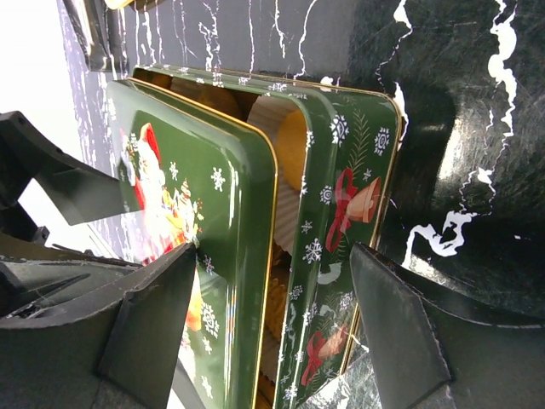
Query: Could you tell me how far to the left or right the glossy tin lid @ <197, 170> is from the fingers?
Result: left 3.0 centimetres
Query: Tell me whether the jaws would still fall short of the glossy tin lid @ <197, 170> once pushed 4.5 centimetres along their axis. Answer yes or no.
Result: no
